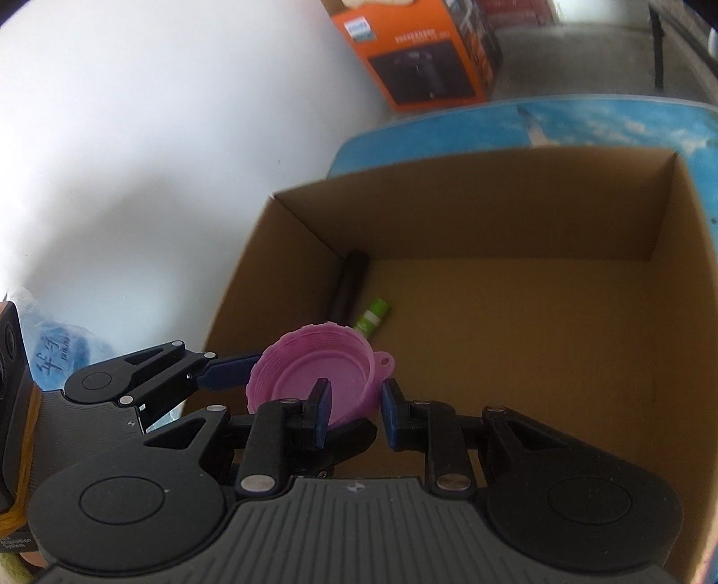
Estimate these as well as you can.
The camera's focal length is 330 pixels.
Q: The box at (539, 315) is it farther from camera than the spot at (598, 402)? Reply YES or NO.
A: YES
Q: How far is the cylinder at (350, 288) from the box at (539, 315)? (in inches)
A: roughly 6.5 in
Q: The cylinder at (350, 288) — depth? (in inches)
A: roughly 12.0 in
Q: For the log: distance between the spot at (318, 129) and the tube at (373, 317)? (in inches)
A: roughly 38.2 in
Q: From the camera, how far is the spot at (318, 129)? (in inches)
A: roughly 40.2 in
